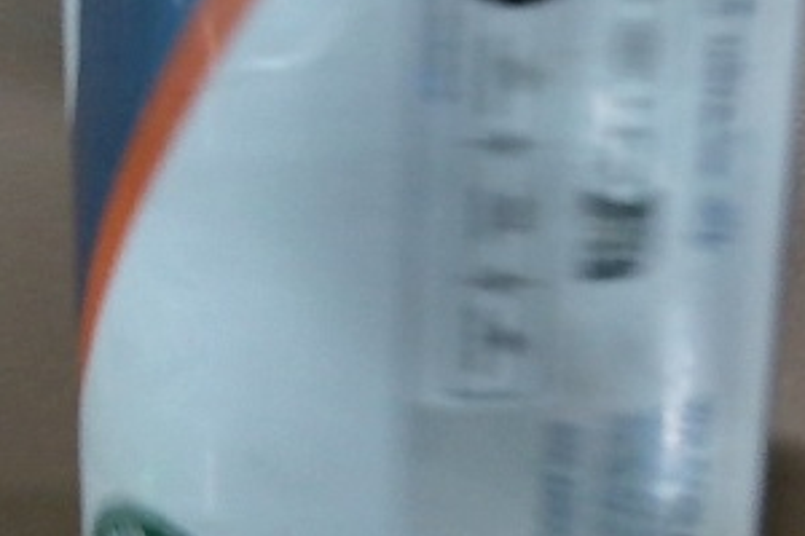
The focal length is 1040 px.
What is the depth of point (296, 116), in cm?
8.2
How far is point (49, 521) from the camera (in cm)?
16.9
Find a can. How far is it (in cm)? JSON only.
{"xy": [452, 221], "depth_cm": 8.4}
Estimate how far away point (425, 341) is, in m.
0.085
